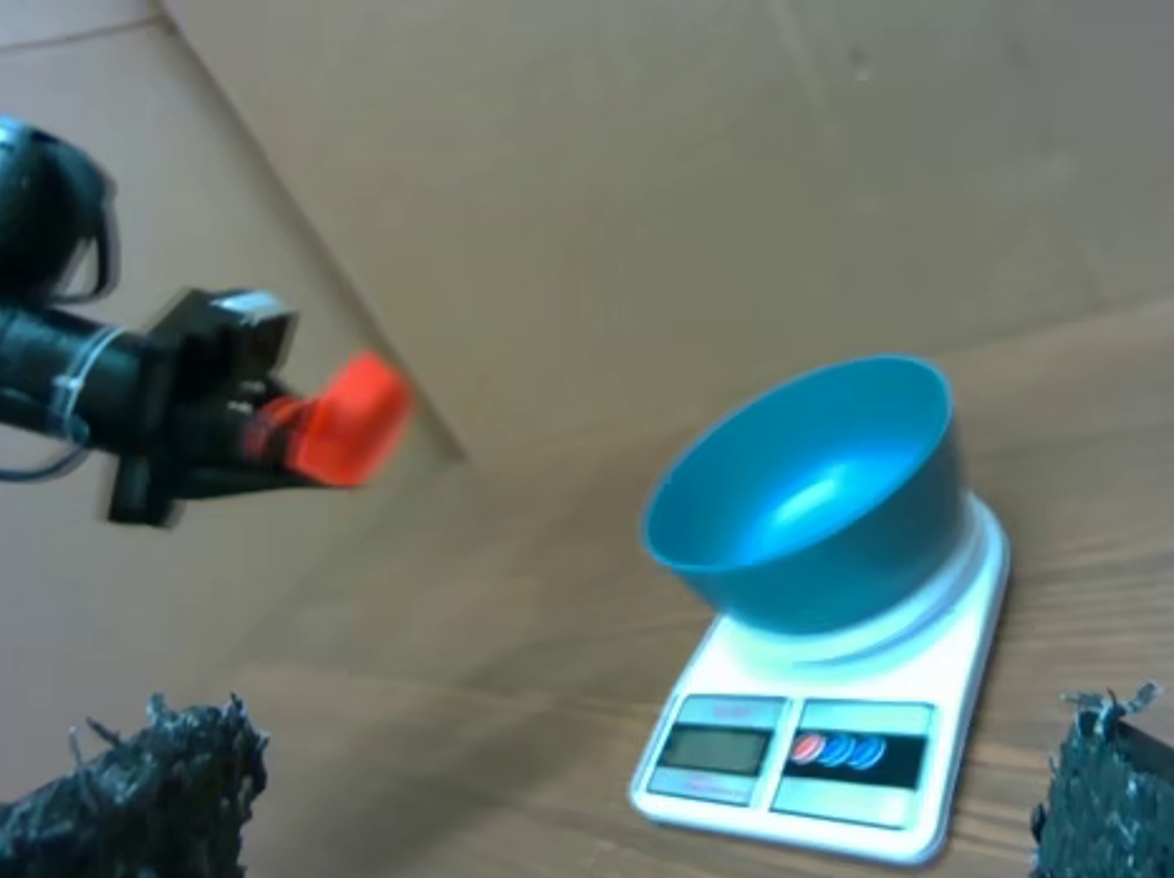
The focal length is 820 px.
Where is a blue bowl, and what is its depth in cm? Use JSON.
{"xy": [799, 455], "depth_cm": 47.9}
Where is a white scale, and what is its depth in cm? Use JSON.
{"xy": [804, 755], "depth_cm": 35.6}
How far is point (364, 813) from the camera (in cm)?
53.4
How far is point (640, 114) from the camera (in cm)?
67.6
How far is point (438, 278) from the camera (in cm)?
92.3
